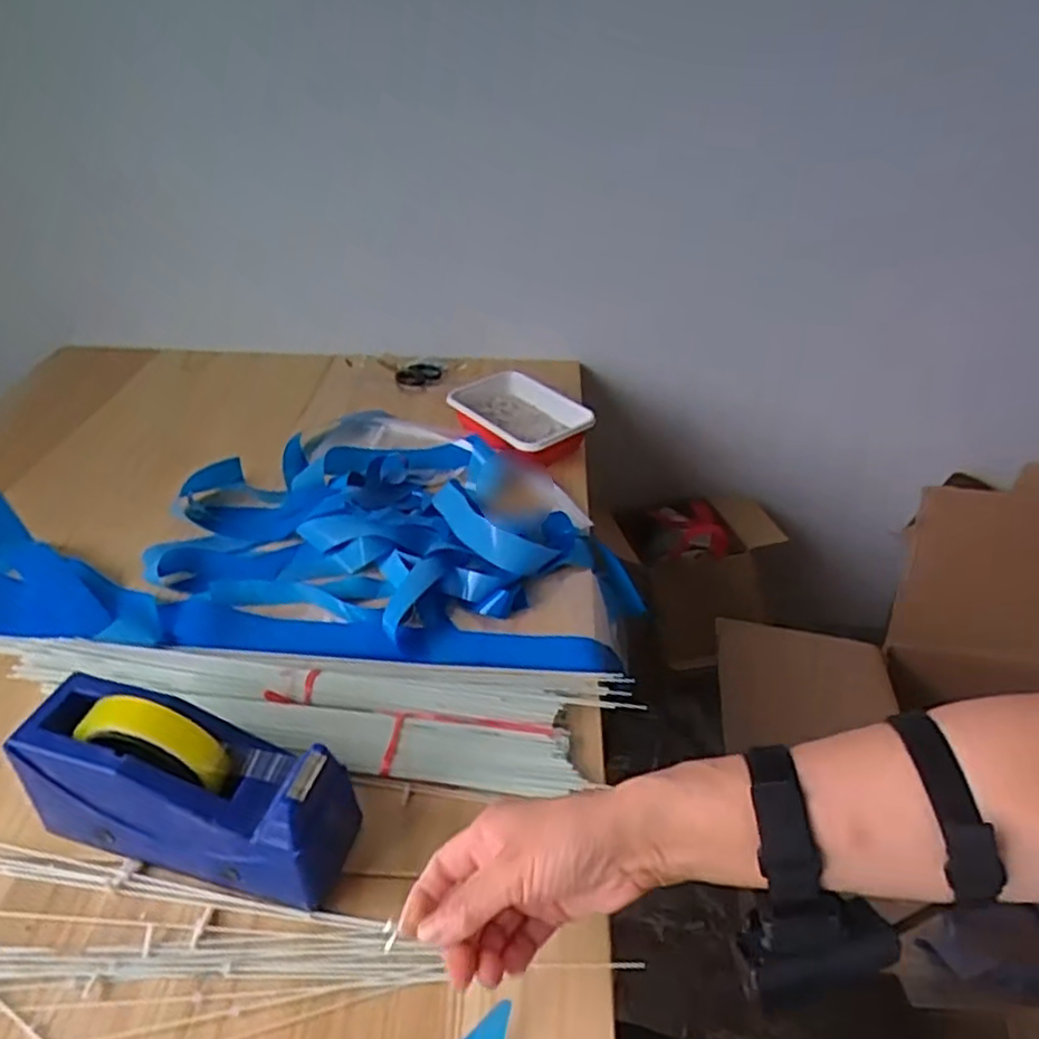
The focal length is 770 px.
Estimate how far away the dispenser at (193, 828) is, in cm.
49.1
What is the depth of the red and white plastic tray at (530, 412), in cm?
93.9
